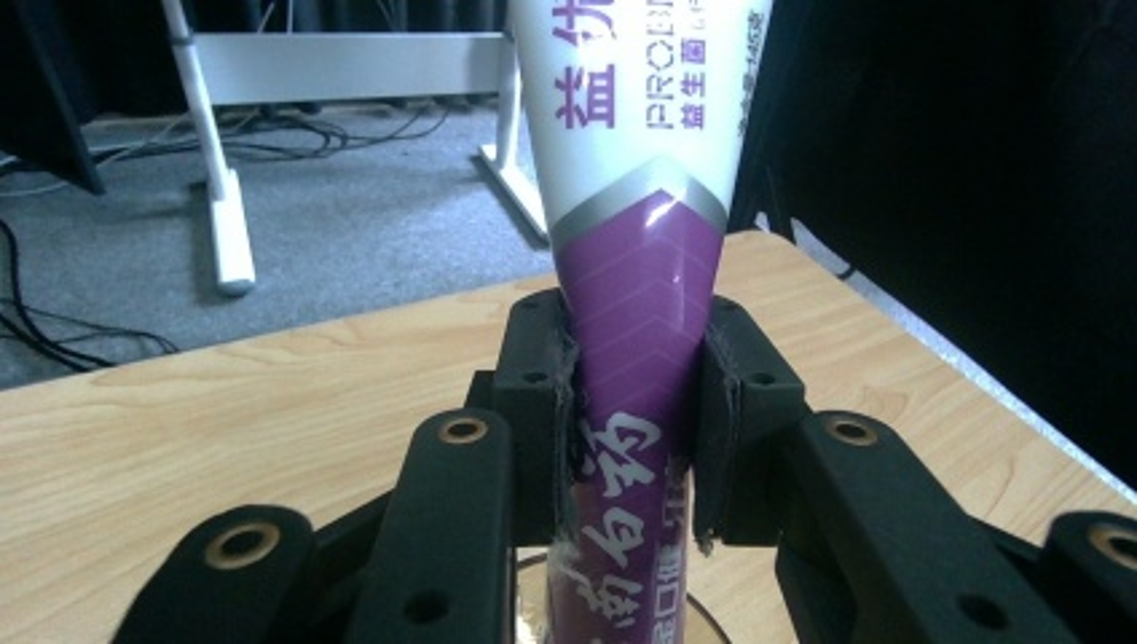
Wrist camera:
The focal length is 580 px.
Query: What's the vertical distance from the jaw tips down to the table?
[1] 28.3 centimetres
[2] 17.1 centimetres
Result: [2] 17.1 centimetres
